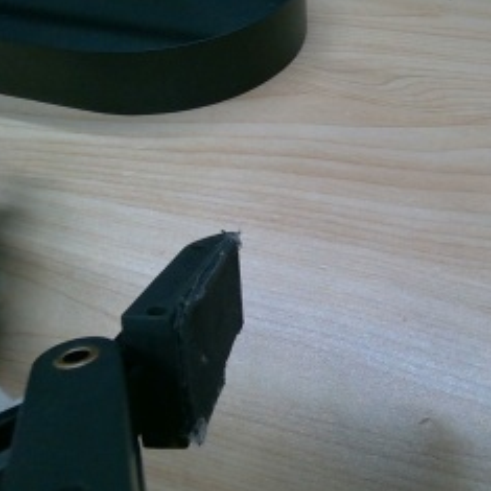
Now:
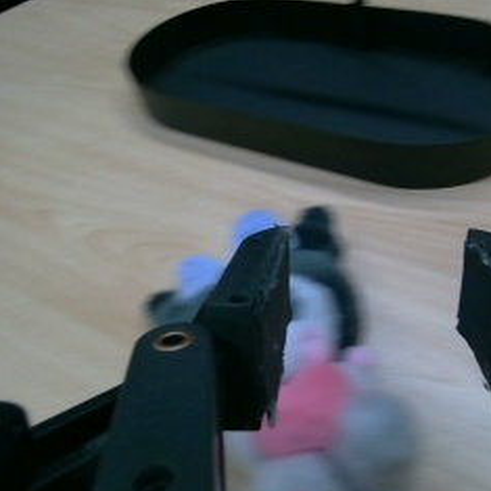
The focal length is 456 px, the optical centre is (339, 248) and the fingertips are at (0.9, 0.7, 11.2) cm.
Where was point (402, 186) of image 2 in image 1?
[126, 112]
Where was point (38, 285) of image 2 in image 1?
out of view
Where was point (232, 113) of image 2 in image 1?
out of view
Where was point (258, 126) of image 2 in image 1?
out of view
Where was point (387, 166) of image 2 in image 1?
[105, 86]
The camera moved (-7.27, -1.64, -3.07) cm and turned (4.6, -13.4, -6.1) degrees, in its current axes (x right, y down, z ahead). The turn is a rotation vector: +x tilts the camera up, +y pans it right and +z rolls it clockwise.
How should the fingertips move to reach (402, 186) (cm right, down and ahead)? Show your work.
Same point in image 1: (126, 112)
Lens distortion: small
Without the rotation = (126, 112) rotated by (-4.6, 13.4, 6.1) degrees = (260, 145)
Disparity in x = 260 − 402 = -142 px
Pixels from centre = 260 − 339 = -79 px
Depth = (focal length × move right − pixels from centre × move ahead) / disparity = (456 × (-7.27) − (-79) × (-3.07)) / (-142) = (-3315.12 − 242.53) / (-142) = -3557.65 / (-142) = 25.1 cm
Right of the camera = (x − centre x) × depth / focal length = (402 − 339) × 25.1 / 456 = 3.5 cm
Down from the camera = (y − centre y) × depth / focal length = (186 − 248) × 25.1 / 456 = -3.4 cm
Offset = (right, down, depth) − fingertips = (3.5, -3.4, 25.1) − (0.9, 0.7, 11.2) = (2.6, -4.1, 13.9) cm
Between the fingers? no
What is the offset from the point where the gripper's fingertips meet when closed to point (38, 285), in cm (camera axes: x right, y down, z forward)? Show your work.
Same point in image 1: out of view, so can't triangulate
Depth ≈ 22.5 cm
Right of the camera ≈ -15.0 cm
Down from the camera ≈ 1.8 cm
Offset = (right, down, depth) − fingertips = (-15.0, 1.8, 22.5) − (0.9, 0.7, 11.2) = (-15.9, 1.1, 11.3) cm
Between the fingers? no
